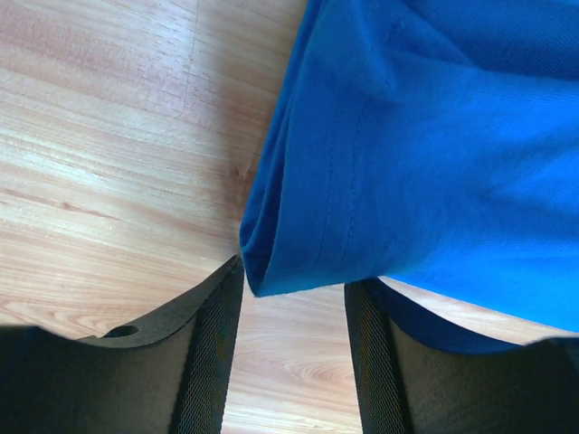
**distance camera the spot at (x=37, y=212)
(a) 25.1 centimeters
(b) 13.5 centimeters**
(b) 13.5 centimeters

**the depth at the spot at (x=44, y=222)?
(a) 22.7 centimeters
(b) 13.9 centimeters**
(b) 13.9 centimeters

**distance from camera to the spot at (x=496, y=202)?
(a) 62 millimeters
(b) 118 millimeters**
(b) 118 millimeters

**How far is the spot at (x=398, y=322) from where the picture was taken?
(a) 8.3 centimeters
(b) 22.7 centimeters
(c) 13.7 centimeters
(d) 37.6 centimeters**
(a) 8.3 centimeters

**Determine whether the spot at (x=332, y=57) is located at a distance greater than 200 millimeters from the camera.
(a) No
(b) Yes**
(a) No

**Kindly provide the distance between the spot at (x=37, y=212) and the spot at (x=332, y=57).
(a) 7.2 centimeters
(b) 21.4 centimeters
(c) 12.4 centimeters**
(c) 12.4 centimeters

